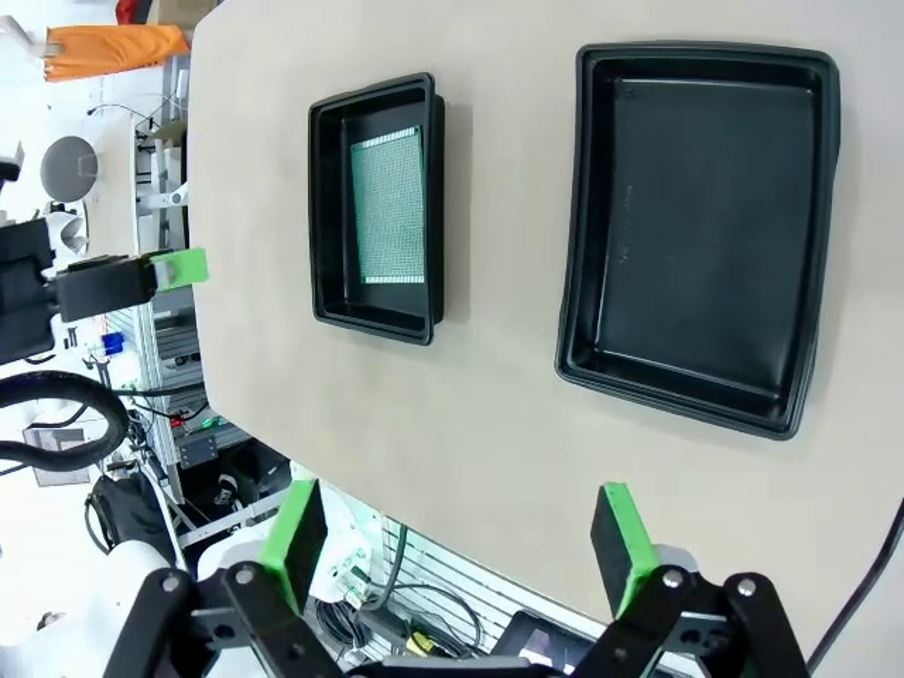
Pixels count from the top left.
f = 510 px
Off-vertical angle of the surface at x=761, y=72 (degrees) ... 13
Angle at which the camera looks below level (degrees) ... 48
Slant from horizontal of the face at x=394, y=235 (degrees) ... 1
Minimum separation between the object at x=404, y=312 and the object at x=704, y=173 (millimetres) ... 98
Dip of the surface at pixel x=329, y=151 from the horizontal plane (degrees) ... 81
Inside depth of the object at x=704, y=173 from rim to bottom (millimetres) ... 31
